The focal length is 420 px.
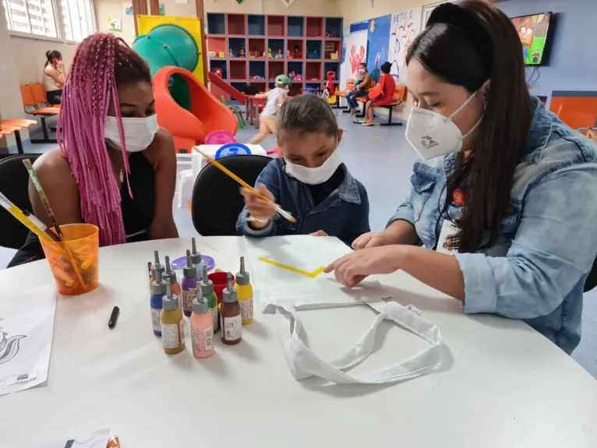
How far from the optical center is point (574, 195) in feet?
2.46

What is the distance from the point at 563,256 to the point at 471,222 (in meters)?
0.20

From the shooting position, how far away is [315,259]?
3.35 ft

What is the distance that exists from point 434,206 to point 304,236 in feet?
1.16

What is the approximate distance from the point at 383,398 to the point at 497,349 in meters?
0.24

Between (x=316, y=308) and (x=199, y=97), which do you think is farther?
(x=199, y=97)

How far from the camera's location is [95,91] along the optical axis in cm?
116

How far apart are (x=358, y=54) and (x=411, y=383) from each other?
31.2 ft

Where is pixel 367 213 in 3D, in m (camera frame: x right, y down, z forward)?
(0.23, -0.03, 1.43)

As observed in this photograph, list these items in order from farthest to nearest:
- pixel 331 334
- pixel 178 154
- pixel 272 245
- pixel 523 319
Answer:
1. pixel 178 154
2. pixel 272 245
3. pixel 523 319
4. pixel 331 334

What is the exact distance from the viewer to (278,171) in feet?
4.57

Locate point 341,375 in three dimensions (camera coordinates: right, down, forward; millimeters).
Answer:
(63, 220, 610)

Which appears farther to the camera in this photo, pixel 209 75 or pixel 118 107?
pixel 209 75

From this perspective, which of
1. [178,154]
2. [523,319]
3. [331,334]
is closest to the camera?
[331,334]

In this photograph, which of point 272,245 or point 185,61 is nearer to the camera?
point 272,245

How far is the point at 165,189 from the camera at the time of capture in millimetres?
1379

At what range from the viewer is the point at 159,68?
150 inches

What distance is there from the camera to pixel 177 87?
13.2 ft

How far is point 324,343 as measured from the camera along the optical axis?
0.71m

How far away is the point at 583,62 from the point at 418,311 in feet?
13.5

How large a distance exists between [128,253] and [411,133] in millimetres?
746

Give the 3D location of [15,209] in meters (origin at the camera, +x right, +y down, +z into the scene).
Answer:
(-0.50, -0.02, 0.74)

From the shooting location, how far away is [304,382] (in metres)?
0.62
